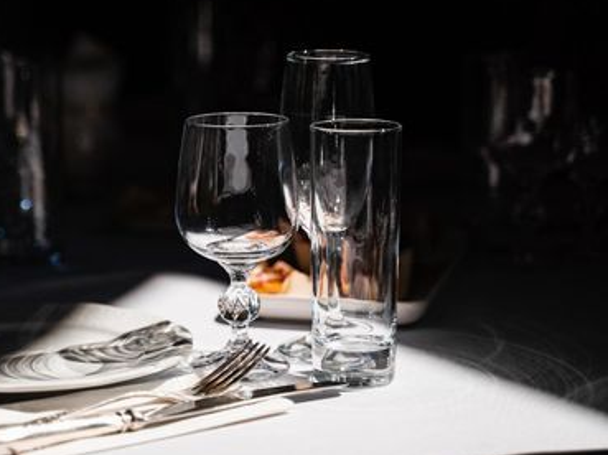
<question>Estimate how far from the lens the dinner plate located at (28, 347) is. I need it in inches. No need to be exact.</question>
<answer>About 50 inches</answer>
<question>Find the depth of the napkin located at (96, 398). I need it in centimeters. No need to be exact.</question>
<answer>About 117 centimeters</answer>
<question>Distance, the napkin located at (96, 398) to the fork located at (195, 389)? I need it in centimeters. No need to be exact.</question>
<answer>About 6 centimeters</answer>
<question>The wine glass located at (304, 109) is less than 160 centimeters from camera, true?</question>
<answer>Yes</answer>
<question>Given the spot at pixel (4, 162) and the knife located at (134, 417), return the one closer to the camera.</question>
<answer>The knife located at (134, 417)</answer>
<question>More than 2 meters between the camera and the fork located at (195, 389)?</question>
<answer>No</answer>
